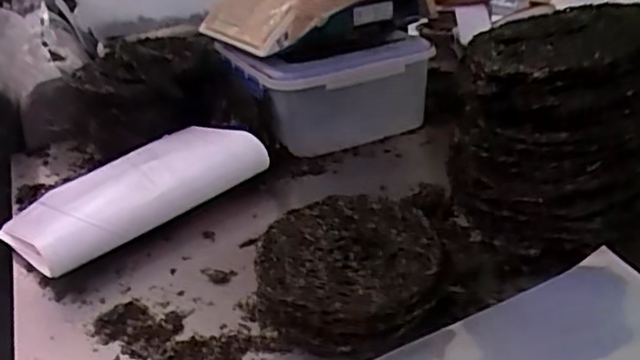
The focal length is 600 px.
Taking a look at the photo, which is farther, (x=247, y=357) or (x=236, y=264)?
(x=236, y=264)

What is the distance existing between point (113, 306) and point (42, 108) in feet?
2.513

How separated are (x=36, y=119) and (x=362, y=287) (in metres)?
1.032

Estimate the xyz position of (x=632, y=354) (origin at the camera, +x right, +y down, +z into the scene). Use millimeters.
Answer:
(285, 159, 544)

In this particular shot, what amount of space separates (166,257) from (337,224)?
9.73 inches

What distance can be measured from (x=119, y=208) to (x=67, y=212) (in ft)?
0.273

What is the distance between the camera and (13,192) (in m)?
1.035

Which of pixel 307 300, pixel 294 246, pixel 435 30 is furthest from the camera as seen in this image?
pixel 435 30

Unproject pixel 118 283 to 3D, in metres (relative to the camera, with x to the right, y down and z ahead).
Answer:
(-0.246, 0.127, 0.730)

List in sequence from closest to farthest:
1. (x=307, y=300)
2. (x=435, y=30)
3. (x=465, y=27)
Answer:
(x=307, y=300) → (x=465, y=27) → (x=435, y=30)

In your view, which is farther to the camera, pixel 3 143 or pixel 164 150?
pixel 3 143

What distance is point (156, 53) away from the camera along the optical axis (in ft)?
3.608

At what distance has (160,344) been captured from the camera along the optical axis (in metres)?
0.616

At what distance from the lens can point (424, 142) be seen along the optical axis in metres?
1.032

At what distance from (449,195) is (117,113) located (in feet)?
1.902

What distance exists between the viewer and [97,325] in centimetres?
65.5

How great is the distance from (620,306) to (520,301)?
0.311 feet

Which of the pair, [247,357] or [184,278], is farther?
[184,278]

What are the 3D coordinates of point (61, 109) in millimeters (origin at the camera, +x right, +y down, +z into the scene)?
(-533, -145, 1232)

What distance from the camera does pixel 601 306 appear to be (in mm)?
593

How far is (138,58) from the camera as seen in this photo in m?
1.071

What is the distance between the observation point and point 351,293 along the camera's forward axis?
561 mm

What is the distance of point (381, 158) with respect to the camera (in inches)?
37.90
